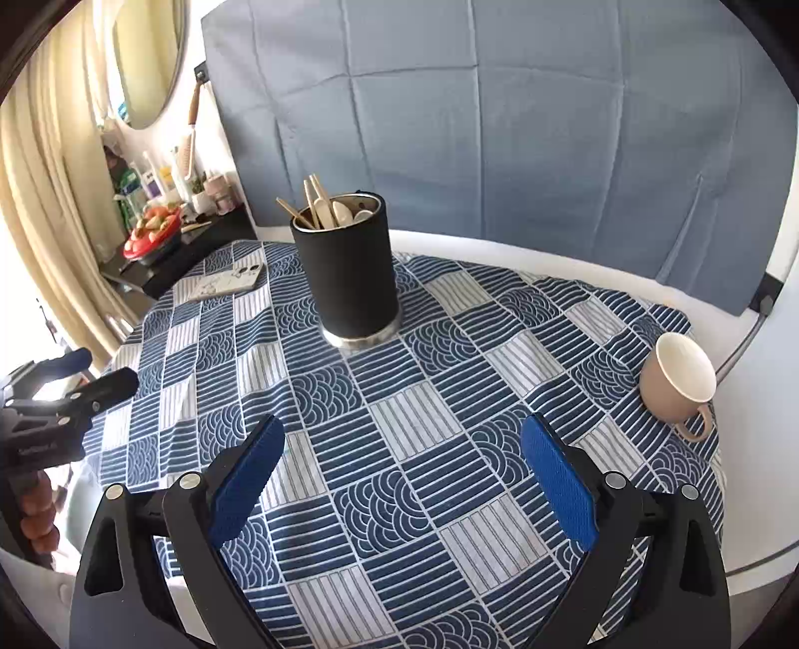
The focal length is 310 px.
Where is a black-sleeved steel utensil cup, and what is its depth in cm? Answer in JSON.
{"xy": [348, 266], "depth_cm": 31.0}
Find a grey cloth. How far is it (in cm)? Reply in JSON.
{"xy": [628, 136], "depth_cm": 27.3}
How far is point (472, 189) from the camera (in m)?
0.46
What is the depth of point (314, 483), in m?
0.27
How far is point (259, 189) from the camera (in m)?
0.63
